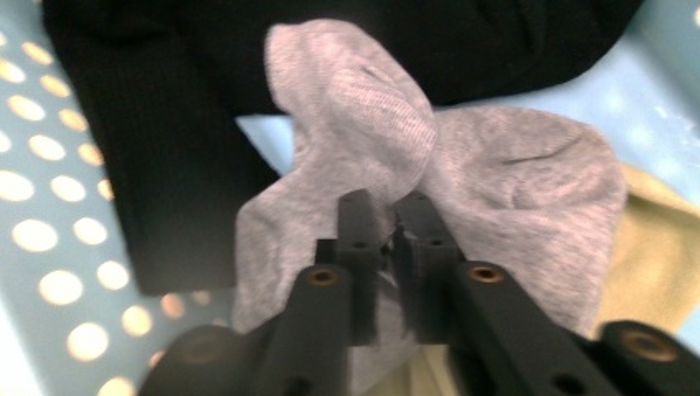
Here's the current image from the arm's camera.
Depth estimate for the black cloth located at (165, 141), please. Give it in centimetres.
13.4 cm.
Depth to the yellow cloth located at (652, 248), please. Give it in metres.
0.122 m.
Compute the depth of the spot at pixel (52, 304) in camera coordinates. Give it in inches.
3.3 in.
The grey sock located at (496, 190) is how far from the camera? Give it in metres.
0.096 m.
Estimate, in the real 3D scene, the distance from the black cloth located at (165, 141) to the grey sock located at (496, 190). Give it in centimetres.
11.7 cm.
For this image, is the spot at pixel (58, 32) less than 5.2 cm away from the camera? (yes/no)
No.
